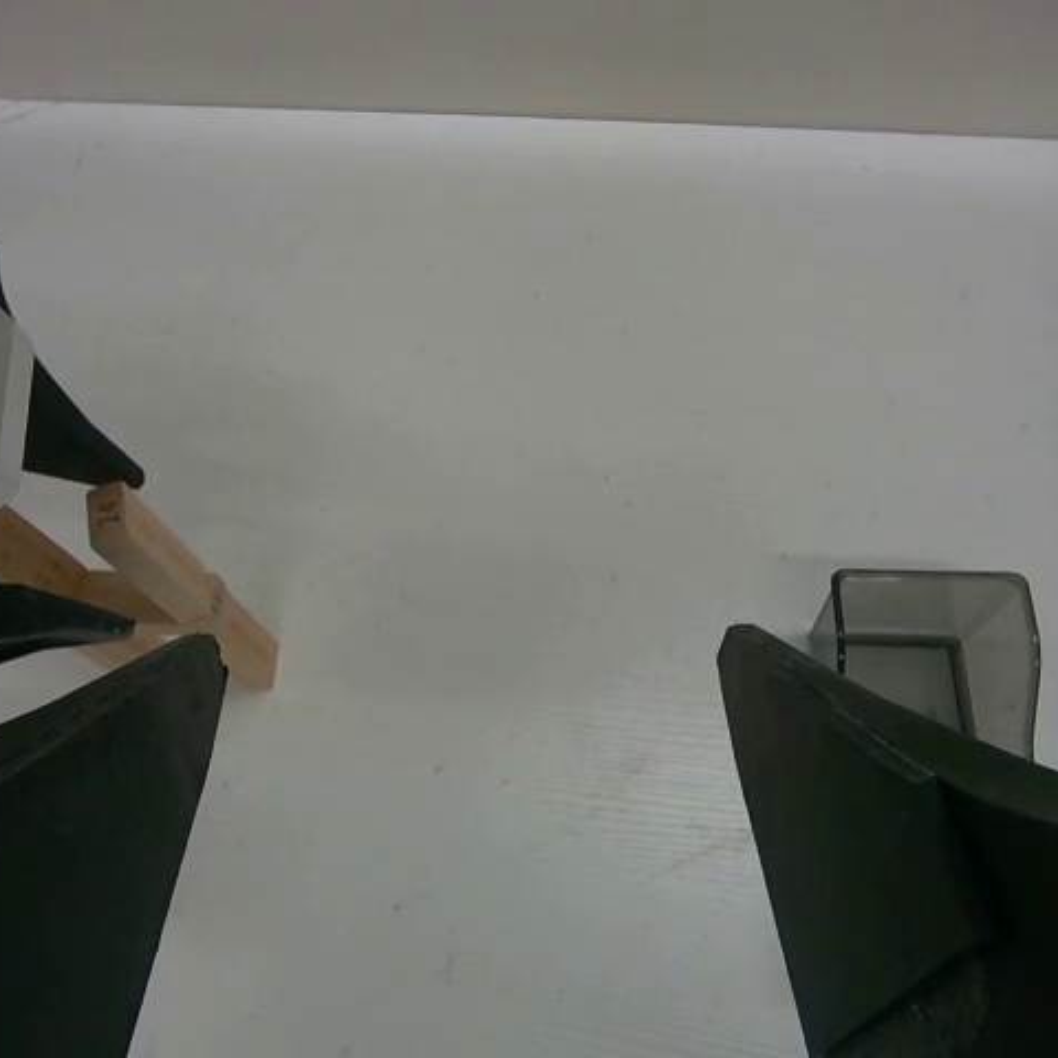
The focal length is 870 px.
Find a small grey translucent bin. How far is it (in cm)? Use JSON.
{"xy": [926, 640], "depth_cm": 41.4}
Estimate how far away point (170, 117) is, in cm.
65.1
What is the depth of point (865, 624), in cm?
40.9
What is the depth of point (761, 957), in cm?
36.4
